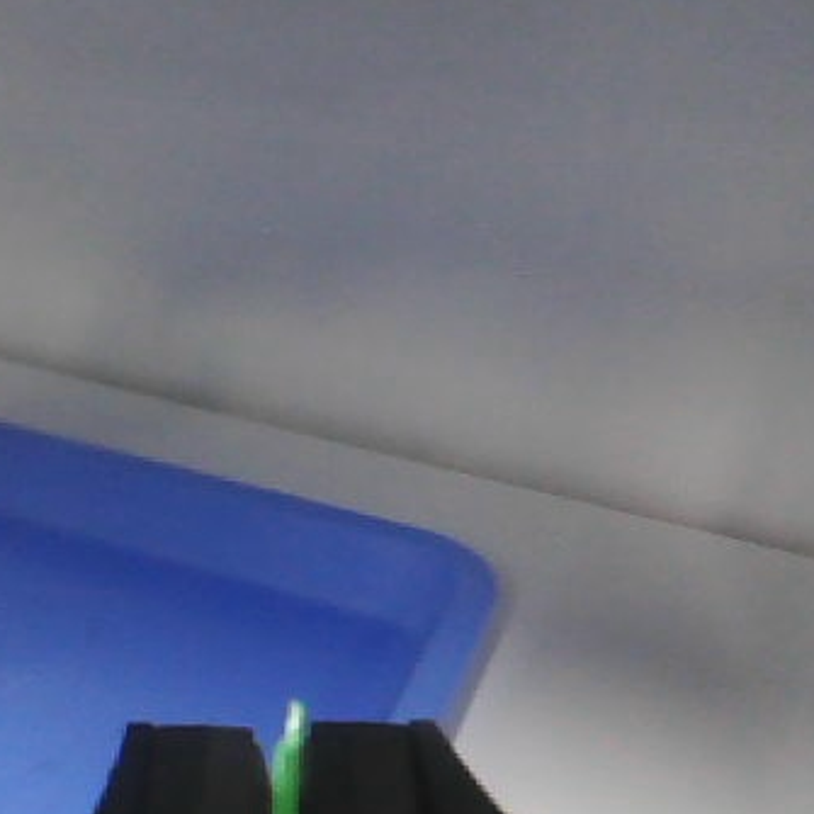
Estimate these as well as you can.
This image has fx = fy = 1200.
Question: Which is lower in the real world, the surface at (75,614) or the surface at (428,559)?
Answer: the surface at (75,614)

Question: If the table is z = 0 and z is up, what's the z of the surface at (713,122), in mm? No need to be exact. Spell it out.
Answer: one hundred seventy-one millimetres

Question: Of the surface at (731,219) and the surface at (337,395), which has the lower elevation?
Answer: the surface at (337,395)

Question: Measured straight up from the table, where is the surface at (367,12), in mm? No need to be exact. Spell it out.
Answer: one hundred ninety-five millimetres

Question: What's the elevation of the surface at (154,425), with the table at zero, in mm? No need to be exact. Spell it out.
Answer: zero millimetres

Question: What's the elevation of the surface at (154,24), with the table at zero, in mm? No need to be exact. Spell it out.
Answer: one hundred seventy-nine millimetres

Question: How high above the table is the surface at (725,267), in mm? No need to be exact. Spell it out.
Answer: one hundred fifteen millimetres

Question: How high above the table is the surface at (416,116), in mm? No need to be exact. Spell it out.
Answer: one hundred fifty-six millimetres

